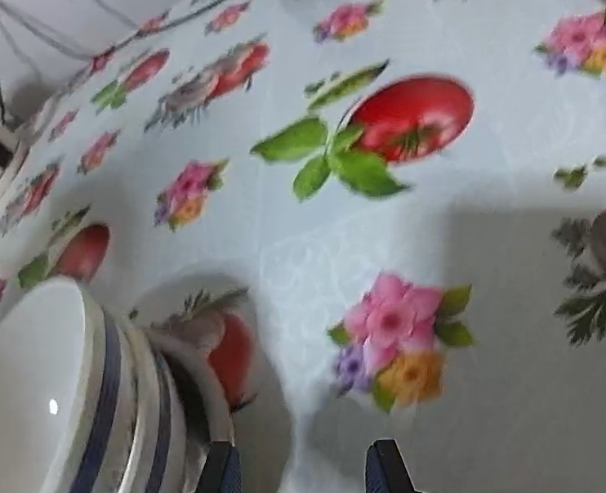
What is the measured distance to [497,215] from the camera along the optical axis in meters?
0.190

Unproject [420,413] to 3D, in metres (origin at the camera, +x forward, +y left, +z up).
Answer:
(0.161, -0.040, -0.056)

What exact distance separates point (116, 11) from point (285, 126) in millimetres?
563

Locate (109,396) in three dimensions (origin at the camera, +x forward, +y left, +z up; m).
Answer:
(0.122, 0.052, -0.039)

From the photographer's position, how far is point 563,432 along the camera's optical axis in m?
0.133

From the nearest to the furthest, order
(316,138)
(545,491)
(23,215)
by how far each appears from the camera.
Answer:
(545,491), (316,138), (23,215)

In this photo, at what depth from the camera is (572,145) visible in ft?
0.621

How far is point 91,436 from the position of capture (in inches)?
4.43

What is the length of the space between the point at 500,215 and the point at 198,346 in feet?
0.484

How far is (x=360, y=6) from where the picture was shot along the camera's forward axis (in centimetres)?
34.3

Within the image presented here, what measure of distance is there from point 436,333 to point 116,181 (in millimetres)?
288

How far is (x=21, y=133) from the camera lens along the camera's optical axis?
0.659 metres

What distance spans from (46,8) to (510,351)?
2.646ft

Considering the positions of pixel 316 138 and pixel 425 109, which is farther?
pixel 316 138

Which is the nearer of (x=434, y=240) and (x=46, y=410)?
(x=46, y=410)

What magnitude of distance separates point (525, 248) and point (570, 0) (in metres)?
0.173

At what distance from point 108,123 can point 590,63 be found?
413mm

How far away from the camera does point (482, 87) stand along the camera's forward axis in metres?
0.234

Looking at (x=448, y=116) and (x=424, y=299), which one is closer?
(x=424, y=299)

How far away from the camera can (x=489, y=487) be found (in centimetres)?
13.5

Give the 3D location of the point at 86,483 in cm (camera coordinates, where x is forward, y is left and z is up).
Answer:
(10.9, 5.6, -5.9)

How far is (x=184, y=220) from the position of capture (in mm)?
292

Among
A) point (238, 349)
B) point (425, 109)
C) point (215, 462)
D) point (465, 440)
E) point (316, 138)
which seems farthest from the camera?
point (316, 138)
